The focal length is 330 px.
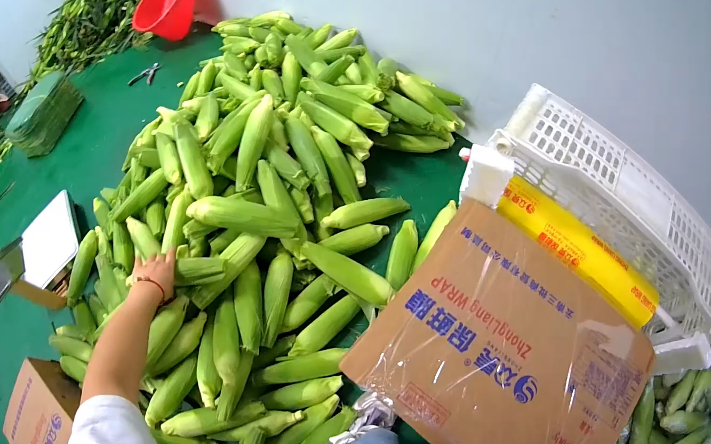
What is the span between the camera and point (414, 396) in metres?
0.391

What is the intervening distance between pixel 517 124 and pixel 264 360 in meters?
0.634

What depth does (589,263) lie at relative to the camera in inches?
18.78

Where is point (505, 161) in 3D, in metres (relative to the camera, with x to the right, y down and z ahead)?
(0.221, -0.089, 0.442)

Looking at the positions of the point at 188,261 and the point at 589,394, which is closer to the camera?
the point at 589,394

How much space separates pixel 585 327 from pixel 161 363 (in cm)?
81.3

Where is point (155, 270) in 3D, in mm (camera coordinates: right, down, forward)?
(-356, 86, 506)

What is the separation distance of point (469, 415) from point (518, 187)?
1.283 feet

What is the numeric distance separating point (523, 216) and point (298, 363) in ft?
1.712

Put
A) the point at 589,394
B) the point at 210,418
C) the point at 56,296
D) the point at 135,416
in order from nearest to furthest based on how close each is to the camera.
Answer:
1. the point at 135,416
2. the point at 589,394
3. the point at 210,418
4. the point at 56,296

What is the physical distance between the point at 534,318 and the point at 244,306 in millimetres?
536

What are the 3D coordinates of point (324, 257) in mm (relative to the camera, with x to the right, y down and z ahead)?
(-62, 73, 673)

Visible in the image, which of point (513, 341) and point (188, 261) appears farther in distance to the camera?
point (188, 261)

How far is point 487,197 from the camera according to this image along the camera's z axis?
20.22 inches

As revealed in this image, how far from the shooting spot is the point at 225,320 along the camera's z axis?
0.605 m

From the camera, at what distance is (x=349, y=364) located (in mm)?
417

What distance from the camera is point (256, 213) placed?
632 millimetres

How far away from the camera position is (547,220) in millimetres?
519

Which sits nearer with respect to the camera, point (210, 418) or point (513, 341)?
point (513, 341)

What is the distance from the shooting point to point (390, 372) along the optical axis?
406 millimetres

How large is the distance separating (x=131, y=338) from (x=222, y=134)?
20.16 inches

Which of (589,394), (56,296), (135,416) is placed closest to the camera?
(135,416)

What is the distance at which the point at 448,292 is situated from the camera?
1.497 feet
